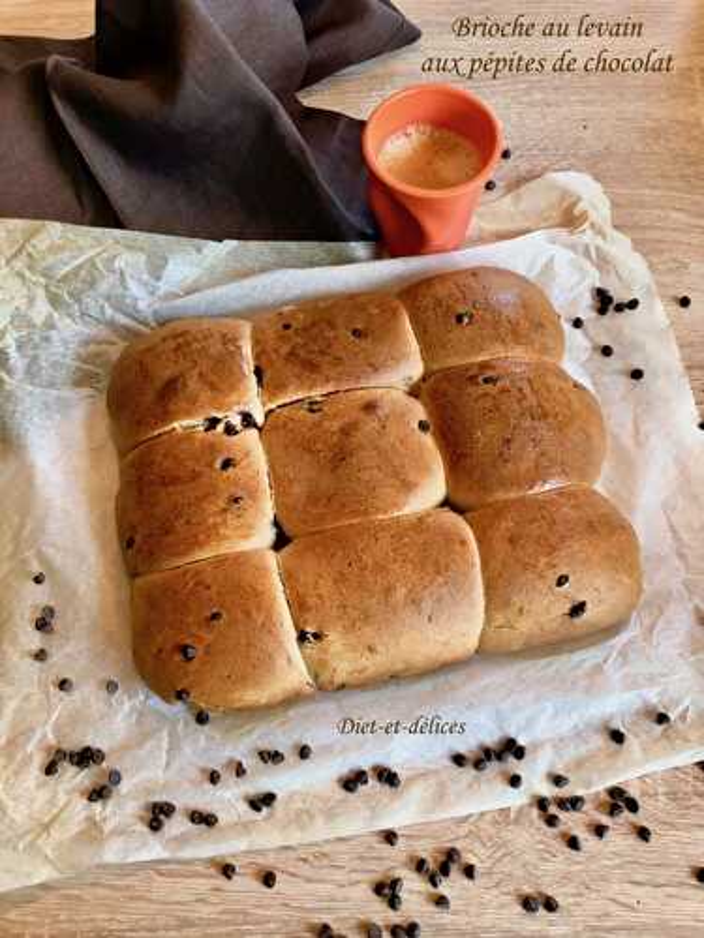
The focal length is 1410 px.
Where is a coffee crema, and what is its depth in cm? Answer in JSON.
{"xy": [430, 156], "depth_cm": 69.3}
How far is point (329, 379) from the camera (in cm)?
66.7
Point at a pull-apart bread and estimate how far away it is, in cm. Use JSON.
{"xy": [363, 492], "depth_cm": 63.9}
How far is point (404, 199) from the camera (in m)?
0.670
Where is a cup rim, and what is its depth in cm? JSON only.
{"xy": [417, 188], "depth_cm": 67.3}
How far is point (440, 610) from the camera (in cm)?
62.4
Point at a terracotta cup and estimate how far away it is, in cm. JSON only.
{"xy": [419, 205], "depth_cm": 67.1}
